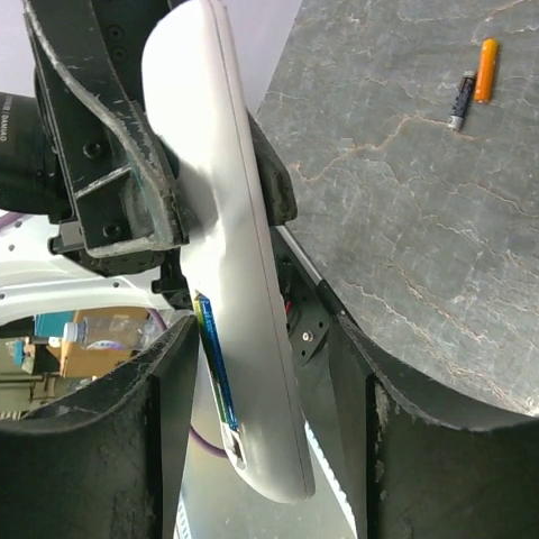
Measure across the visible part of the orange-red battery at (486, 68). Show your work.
Actual span ≈ 4.5 cm
Edges: (481, 102), (491, 38)
Span in pixels = √((491 − 481)² + (102 − 38)²) = 65 px
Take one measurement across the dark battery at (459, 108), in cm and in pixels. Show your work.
Actual span ≈ 4.3 cm
Edges: (453, 130), (472, 71)
Span in pixels = √((472 − 453)² + (130 − 71)²) = 62 px
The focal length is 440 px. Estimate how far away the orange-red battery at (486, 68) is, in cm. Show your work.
Depth = focal length × actual span / span in pixels = 440 × 4.5 / 65 = 30.5 cm
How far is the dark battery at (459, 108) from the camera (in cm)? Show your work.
Depth = focal length × actual span / span in pixels = 440 × 4.3 / 62 = 30.5 cm
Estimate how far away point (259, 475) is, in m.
0.127
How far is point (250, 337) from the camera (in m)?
0.116
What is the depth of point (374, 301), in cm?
39.0
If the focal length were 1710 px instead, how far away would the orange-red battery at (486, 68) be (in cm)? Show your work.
Depth = focal length × actual span / span in pixels = 1710 × 4.5 / 65 = 118.4 cm
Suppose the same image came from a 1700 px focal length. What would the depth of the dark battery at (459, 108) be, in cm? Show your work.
Depth = focal length × actual span / span in pixels = 1700 × 4.3 / 62 = 117.9 cm
